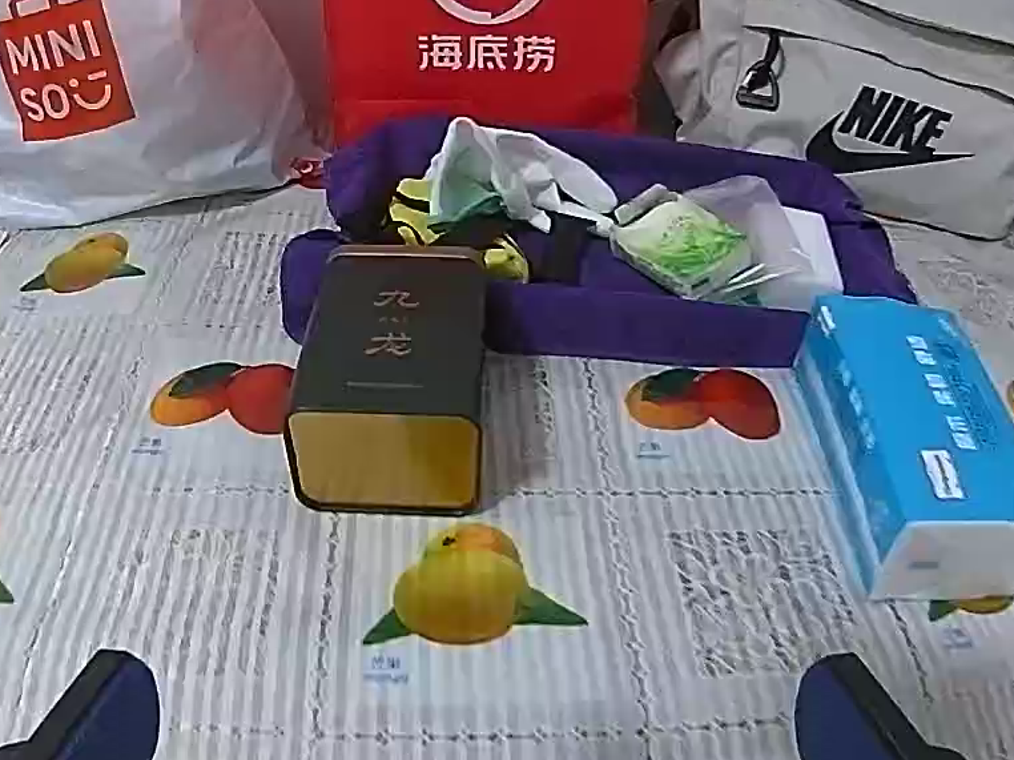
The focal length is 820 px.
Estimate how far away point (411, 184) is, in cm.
49.4
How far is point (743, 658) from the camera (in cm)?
30.8
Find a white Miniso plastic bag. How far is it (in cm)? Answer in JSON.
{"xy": [80, 15], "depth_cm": 39.7}
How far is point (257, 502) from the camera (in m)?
0.362
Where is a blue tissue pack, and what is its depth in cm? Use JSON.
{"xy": [925, 441], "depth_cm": 31.9}
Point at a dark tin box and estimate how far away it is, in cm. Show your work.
Pixel: (389, 394)
Endpoints: (295, 376), (482, 383)
Size in the image = √((482 - 295)² + (383 - 376)²) = 187 px
True size ≈ 7.7 cm
Depth = focal length · true size / size in the image = 820 · 7.7 / 187 = 33.8 cm
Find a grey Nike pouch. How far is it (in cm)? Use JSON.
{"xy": [865, 101], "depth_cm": 52.9}
